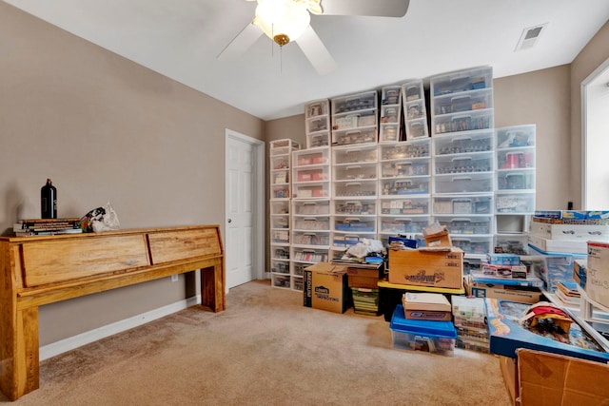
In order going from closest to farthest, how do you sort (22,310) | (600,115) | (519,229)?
(22,310)
(600,115)
(519,229)

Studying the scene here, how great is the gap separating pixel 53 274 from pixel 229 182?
7.65 feet

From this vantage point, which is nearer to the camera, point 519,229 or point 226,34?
point 226,34

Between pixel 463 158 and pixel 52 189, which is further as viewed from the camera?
pixel 463 158

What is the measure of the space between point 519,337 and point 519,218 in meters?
2.17

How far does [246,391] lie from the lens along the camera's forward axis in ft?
5.53

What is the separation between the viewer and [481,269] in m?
2.75

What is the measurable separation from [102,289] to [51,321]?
51 centimetres

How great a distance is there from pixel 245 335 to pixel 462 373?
168 cm

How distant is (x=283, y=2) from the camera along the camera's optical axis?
1.41 meters

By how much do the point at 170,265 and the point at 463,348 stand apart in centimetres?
255

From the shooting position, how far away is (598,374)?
39.9 inches

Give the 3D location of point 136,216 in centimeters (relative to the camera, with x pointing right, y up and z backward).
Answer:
(-164, -13, -269)

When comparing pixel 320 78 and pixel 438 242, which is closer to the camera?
pixel 438 242

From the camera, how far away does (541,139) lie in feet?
9.39

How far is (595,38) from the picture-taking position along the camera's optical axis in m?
2.30

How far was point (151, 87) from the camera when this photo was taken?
2840 mm

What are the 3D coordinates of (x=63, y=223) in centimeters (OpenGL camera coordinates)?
(-171, -15, -195)

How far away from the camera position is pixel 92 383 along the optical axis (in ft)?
5.79

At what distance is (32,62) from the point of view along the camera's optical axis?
2051 millimetres

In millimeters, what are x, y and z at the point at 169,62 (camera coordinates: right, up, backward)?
(-1316, 1377, -2691)

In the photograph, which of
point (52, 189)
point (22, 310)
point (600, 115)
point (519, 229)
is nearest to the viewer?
point (22, 310)

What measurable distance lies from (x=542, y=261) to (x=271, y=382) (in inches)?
98.6
